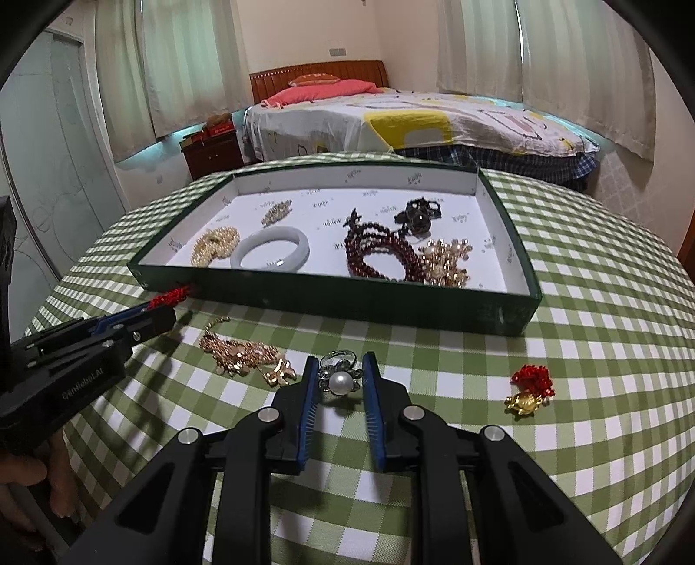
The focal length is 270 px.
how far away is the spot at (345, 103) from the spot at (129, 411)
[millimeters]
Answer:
947 millimetres.
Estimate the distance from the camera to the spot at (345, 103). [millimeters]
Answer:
714 millimetres.
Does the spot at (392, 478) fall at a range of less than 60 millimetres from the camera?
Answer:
Nope.
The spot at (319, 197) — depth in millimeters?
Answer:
299 millimetres.
